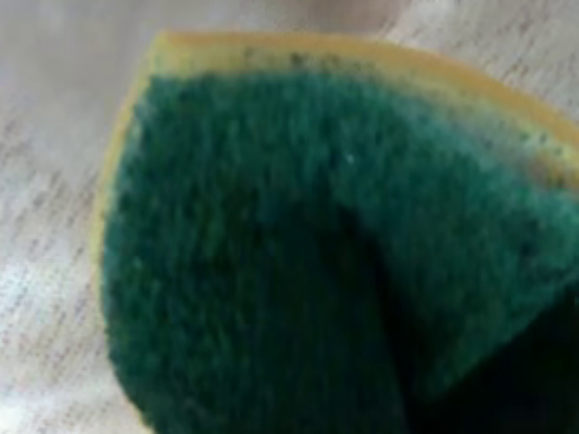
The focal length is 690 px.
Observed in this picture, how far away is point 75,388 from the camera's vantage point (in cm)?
13.6

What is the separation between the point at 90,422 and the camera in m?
0.136

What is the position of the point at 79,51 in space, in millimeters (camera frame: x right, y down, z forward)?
(-38, -30, 132)

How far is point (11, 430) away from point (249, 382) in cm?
8.9

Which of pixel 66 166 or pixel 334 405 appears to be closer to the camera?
pixel 334 405

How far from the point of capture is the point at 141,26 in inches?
5.17

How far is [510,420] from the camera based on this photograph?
6.6cm

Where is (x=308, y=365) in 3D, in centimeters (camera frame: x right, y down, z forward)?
(0.2, 1.4, 6.6)

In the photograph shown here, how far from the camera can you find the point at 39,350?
136 millimetres

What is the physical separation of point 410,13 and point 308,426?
89 mm

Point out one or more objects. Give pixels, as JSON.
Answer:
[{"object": "green-and-yellow sponge", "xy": [418, 358]}]

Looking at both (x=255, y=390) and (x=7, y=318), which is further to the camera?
(x=7, y=318)

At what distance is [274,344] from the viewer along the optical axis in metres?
0.066

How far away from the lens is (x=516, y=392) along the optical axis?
0.217 ft

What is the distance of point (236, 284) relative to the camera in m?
0.066

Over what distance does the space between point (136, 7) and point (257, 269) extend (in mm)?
82
